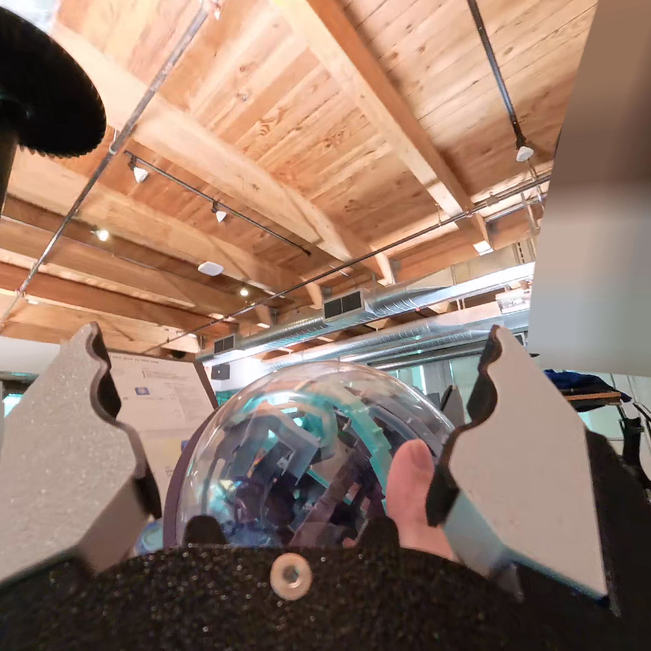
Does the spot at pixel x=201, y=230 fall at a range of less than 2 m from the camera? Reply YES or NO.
NO
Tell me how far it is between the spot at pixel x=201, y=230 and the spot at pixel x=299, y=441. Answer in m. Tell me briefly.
Looks like 4.31 m.
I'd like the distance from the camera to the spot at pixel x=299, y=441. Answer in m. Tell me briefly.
0.16 m from the camera.
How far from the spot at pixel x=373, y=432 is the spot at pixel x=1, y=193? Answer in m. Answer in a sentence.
The distance is about 1.05 m.
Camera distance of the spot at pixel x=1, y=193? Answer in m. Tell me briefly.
0.75 m.
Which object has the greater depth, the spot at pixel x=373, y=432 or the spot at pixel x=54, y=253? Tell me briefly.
The spot at pixel x=54, y=253.
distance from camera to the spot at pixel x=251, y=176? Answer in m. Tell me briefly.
3.07 m from the camera.
